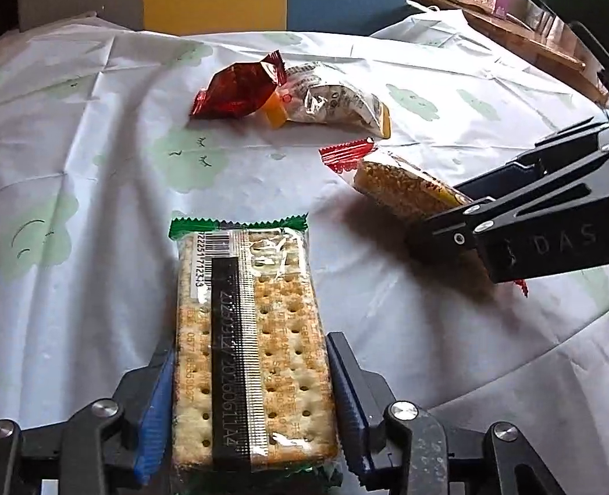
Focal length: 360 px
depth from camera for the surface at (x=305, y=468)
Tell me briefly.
Roughly 0.086 metres.

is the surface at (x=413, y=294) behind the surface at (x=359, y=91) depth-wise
Nope

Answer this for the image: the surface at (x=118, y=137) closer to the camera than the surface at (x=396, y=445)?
Nope

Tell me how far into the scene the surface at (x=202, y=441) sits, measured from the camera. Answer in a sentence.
The surface at (x=202, y=441) sits about 0.083 metres away.

